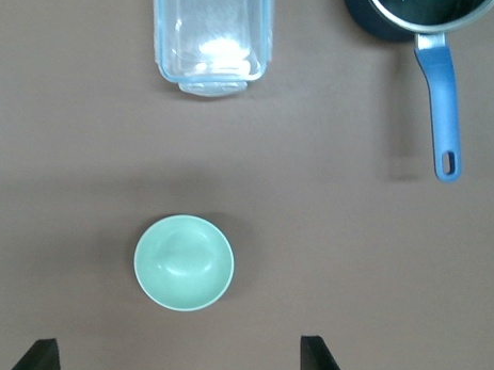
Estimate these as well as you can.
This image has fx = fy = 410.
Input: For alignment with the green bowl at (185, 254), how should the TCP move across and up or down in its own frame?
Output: 1.8 cm left, then 7.8 cm down
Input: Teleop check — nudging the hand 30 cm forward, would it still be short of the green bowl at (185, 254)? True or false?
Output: true
